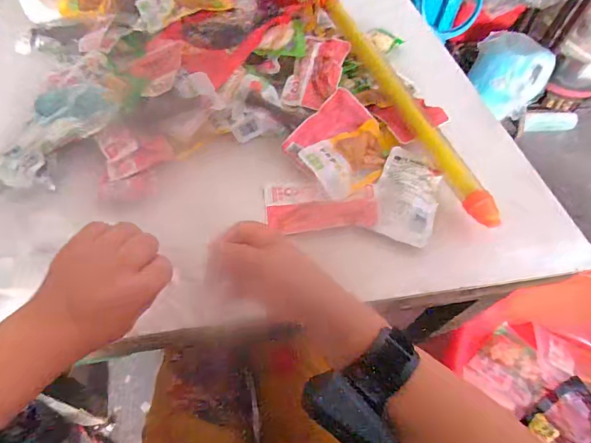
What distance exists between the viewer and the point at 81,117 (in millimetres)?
471

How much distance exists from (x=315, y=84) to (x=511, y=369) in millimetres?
720

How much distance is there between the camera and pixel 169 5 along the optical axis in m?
0.57

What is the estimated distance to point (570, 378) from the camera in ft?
2.66

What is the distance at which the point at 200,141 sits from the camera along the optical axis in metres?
0.48

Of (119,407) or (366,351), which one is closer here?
(366,351)

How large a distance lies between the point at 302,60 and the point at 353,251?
31.5cm

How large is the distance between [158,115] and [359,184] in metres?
0.27

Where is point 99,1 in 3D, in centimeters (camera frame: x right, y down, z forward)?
(-32.2, -36.2, 60.5)

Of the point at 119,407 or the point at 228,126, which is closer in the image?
the point at 228,126

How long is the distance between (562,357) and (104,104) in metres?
1.01

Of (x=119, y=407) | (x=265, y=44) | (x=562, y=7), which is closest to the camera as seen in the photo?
(x=265, y=44)

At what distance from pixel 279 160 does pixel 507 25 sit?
102.0cm

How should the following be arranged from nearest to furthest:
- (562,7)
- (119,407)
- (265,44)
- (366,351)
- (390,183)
(366,351) < (390,183) < (265,44) < (119,407) < (562,7)

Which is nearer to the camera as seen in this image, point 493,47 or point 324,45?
point 324,45

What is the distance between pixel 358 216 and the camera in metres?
0.46

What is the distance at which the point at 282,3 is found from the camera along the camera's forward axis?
58.9cm

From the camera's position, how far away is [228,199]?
1.489ft

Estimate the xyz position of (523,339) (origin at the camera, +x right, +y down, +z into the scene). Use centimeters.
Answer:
(49.5, 25.6, 84.5)

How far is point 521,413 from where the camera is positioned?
2.602ft

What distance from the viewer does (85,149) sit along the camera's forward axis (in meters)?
0.45

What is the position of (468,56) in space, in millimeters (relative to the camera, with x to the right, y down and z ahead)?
(519, -499, 1163)

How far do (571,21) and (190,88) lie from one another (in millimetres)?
1099
